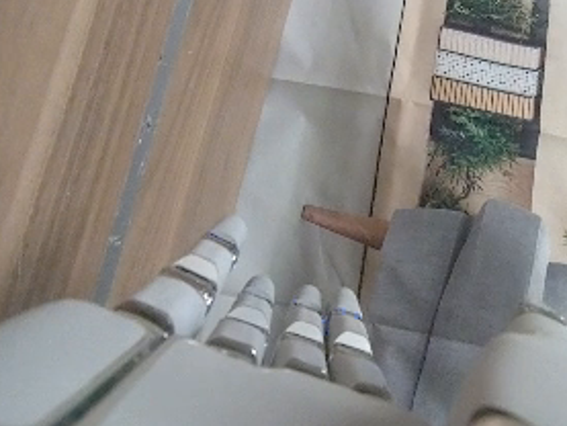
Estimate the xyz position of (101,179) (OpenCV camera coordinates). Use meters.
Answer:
(-0.083, -0.013, 0.237)

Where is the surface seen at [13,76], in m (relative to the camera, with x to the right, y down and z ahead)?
(-0.085, -0.039, 0.171)

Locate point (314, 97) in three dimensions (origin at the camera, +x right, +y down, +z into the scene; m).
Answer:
(0.039, -0.120, 0.534)

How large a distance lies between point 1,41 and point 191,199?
0.708 ft

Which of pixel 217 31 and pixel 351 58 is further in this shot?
pixel 351 58

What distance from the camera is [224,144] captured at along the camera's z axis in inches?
16.83

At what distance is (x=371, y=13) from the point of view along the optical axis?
54.0 centimetres

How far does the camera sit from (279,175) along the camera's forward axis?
53.3 centimetres

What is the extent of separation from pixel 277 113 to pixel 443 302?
272 millimetres

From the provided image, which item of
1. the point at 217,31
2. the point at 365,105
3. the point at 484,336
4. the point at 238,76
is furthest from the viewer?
the point at 365,105

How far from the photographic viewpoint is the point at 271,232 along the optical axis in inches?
20.81

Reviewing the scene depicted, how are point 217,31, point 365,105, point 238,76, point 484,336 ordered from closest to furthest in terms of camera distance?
point 217,31
point 238,76
point 484,336
point 365,105

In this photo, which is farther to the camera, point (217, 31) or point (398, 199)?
point (398, 199)

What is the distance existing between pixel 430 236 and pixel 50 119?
38.9 centimetres

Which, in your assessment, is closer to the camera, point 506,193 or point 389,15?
point 506,193

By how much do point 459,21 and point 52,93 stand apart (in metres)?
0.480

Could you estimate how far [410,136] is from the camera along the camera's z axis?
0.501 m

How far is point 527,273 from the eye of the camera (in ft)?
1.464

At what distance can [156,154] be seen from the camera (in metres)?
0.293

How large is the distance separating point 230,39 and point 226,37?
0.010 metres

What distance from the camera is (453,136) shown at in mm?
496

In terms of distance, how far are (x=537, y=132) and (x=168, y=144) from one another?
0.405m

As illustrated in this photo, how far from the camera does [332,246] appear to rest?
1.723 feet
